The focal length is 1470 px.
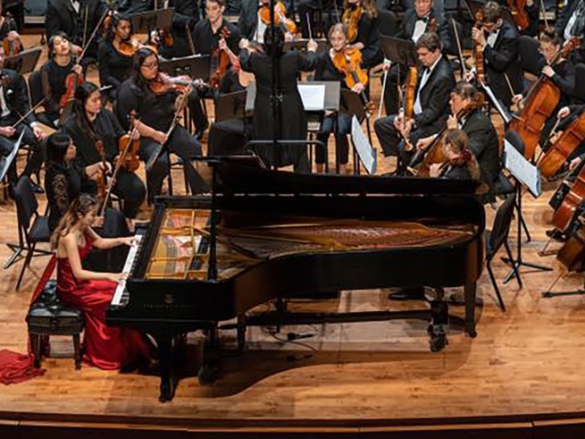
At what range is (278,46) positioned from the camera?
1035cm

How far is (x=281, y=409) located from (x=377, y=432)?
1.06 meters

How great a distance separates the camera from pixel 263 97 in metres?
10.6

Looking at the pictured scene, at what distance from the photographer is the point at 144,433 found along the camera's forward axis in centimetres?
718

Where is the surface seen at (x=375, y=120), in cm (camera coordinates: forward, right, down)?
(1186, 67, -80)

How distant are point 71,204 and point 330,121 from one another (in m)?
2.72

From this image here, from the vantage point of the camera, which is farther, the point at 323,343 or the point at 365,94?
the point at 365,94

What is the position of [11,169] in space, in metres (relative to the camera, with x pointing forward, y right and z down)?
(11.00, -2.10, -0.37)

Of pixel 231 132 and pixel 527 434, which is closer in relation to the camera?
pixel 527 434

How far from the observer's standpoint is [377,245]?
828cm

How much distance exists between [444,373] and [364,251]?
0.95 metres

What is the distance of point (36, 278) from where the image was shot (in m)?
9.84

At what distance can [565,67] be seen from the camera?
11137 mm

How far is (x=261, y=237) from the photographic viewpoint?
8377 millimetres

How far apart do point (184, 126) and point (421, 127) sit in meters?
2.19

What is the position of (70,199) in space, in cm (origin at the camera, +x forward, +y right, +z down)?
(944, -143, -13)

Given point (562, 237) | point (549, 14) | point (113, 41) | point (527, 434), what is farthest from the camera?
point (549, 14)

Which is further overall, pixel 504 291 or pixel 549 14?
pixel 549 14

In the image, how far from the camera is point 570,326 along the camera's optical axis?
8.96m

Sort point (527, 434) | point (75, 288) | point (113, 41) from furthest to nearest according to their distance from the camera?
point (113, 41), point (75, 288), point (527, 434)

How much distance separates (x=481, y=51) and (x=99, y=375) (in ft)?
15.9

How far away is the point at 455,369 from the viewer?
27.8 feet

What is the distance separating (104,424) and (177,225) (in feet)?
5.59
